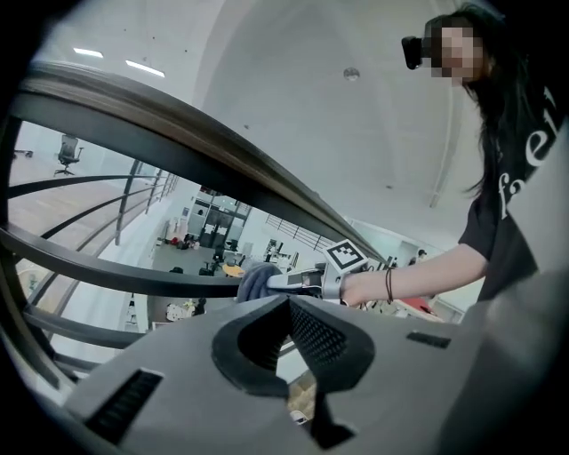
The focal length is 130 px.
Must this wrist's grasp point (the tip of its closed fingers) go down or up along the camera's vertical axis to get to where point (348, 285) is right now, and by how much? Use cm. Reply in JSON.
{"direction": "down", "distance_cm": 4.6}

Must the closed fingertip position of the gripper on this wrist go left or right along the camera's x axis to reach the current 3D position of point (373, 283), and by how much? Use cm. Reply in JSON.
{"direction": "right", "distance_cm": 14.0}

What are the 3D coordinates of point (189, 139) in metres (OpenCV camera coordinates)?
(-0.116, -0.105, 0.120)

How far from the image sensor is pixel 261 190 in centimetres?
21.6

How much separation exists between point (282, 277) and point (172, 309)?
373.9 centimetres

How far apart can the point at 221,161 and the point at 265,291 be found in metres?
0.242

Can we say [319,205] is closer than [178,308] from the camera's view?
Yes

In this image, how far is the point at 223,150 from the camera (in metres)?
0.147

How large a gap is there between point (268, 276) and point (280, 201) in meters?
0.157

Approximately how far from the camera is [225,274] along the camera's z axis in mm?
5842

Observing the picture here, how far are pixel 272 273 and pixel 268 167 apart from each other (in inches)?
8.23

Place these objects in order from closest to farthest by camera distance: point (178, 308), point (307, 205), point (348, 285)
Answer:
1. point (348, 285)
2. point (307, 205)
3. point (178, 308)

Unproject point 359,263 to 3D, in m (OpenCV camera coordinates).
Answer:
(0.128, 0.063, 0.219)

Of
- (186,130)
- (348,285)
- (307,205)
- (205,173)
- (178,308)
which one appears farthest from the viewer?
(178,308)

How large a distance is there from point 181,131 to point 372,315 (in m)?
0.252

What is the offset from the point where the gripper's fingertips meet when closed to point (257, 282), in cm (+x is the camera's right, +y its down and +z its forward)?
(-7.0, 5.7, 14.9)

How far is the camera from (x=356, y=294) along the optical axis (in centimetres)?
20.1

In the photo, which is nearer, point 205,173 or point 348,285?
point 205,173

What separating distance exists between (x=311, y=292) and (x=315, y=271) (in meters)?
0.041

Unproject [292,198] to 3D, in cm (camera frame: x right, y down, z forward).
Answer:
(1.0, -5.6, 24.9)

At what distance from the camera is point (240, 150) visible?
0.163 m

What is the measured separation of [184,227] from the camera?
6162mm

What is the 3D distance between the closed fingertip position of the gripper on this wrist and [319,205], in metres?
0.237

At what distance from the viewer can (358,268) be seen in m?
0.224

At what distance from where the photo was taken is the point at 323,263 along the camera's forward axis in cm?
24.5

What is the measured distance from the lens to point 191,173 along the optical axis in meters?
0.148

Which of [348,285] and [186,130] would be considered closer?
[186,130]
